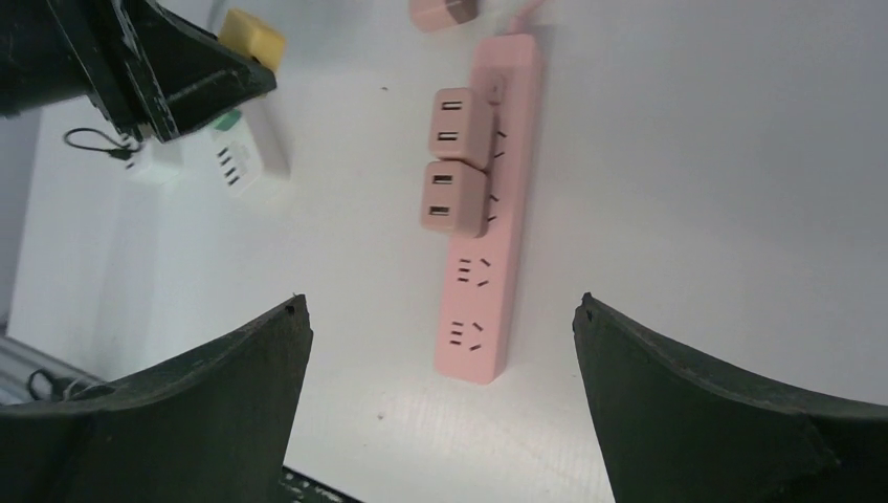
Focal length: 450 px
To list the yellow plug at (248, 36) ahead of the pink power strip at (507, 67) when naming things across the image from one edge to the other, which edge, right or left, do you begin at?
Left.

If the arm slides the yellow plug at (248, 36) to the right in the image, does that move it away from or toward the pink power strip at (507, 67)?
Toward.

